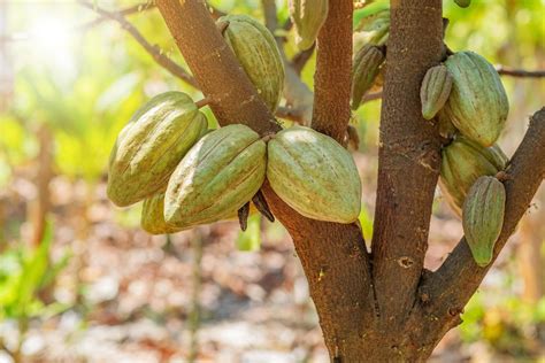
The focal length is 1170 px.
How wide should I open the fingers to get around the green cacao pod near (153, 147)?
[1] 8cm
[2] 2cm
[3] 4cm
[4] 1cm
=> 1
If you measured straight from the green cacao pod near (153, 147) to the cluster of cacao pods near (224, 170) with a ruler, what would you get?
[1] 12cm
[2] 3cm
[3] 1cm
[4] 5cm
=> 1
Which is physically bigger? the cluster of cacao pods near (224, 170) or the green cacao pod near (153, 147)
[1] the cluster of cacao pods
[2] the green cacao pod
=> 1
